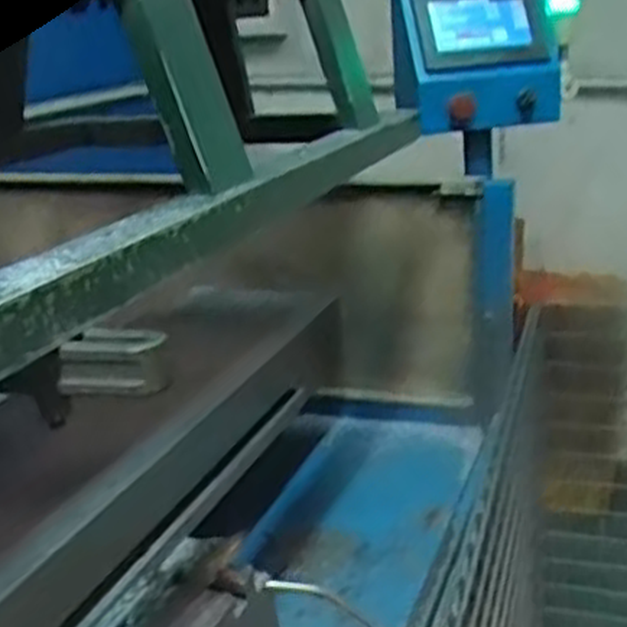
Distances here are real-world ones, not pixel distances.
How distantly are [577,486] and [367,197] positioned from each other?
2.248 feet

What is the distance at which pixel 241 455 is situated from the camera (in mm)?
1111

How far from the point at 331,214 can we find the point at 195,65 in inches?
27.24

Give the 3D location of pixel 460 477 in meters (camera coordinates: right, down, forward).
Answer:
(0.225, 0.252, 1.375)

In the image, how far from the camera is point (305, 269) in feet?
4.47

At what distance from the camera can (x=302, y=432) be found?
1.38 m

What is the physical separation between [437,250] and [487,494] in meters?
0.42

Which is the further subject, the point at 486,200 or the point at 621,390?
the point at 621,390

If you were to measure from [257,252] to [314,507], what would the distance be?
39.1 centimetres

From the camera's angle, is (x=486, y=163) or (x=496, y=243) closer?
(x=496, y=243)

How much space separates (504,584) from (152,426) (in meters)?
0.76

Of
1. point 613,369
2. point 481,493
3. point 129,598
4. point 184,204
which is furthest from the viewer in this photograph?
point 481,493

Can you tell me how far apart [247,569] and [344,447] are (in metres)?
0.51

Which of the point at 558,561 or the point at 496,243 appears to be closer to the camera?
the point at 496,243

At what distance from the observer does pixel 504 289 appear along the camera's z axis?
1282 millimetres

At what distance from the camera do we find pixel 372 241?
131.2 cm

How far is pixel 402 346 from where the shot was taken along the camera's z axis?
137.8 cm

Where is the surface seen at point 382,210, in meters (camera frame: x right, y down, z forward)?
(0.097, -0.145, 1.287)

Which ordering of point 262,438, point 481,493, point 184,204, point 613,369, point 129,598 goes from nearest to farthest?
point 184,204 → point 129,598 → point 262,438 → point 613,369 → point 481,493

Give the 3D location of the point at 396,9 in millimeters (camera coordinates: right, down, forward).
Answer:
(118, -430, 1307)

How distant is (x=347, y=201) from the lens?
1.29m

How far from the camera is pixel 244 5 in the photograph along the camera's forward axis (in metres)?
1.04

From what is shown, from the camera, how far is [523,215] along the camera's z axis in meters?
2.28
